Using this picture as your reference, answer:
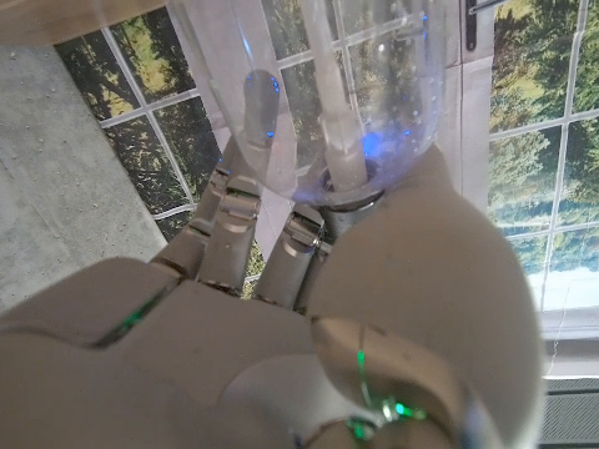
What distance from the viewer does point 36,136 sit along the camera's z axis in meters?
0.49

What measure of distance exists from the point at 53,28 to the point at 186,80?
193 millimetres

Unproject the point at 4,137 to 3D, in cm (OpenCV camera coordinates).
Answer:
(-45.2, -12.2, 44.9)

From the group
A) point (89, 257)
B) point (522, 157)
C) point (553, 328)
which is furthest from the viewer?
point (553, 328)

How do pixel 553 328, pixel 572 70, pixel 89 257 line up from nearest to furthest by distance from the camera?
pixel 572 70 < pixel 89 257 < pixel 553 328

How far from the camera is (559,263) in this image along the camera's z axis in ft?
1.86

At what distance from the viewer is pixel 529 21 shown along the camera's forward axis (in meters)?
0.41

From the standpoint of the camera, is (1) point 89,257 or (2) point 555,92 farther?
(1) point 89,257

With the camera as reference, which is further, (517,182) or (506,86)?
(517,182)

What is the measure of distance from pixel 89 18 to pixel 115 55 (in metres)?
0.09

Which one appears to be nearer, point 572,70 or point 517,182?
point 572,70

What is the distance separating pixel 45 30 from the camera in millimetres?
457

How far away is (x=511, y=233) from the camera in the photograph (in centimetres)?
55.8

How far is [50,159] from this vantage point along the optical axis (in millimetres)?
506

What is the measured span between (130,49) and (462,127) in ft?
2.01

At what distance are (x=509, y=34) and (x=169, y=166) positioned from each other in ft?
2.17

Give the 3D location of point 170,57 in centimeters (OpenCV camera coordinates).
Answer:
(-23.4, -27.9, 52.6)

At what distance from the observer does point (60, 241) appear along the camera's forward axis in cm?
50.2

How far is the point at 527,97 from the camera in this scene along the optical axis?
455 mm

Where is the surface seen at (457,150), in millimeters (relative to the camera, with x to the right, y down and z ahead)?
(291, -125, 509)

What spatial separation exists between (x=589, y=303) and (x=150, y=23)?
102.9 cm

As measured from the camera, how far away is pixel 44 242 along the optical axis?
0.48 meters

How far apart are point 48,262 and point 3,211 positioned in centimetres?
9.2
